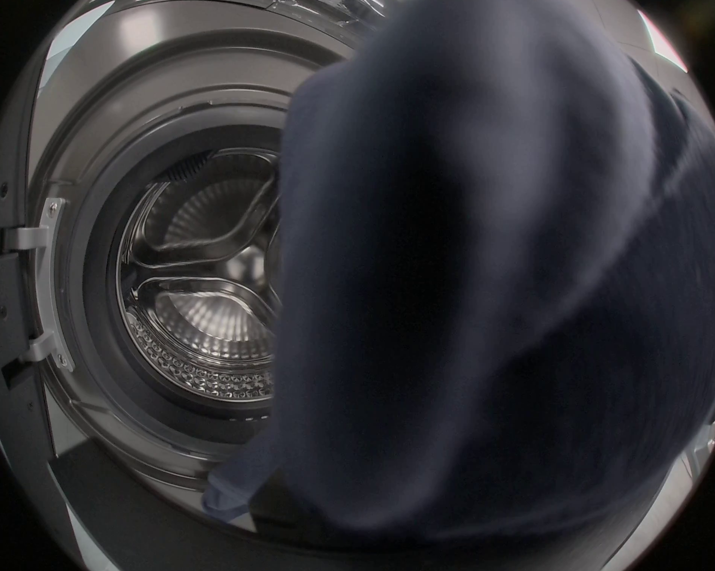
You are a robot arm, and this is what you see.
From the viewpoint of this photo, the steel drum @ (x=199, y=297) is 33.1 centimetres away.
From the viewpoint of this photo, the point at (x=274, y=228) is 38.0 centimetres away.
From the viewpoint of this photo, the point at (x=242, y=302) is 38.1 centimetres away.
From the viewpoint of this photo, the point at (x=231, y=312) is 37.5 centimetres away.
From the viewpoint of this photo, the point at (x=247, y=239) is 34.9 centimetres away.
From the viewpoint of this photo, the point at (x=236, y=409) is 19.1 centimetres away.
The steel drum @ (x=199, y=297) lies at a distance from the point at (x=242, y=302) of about 9.1 centimetres.
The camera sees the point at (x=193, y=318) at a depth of 33.0 centimetres.
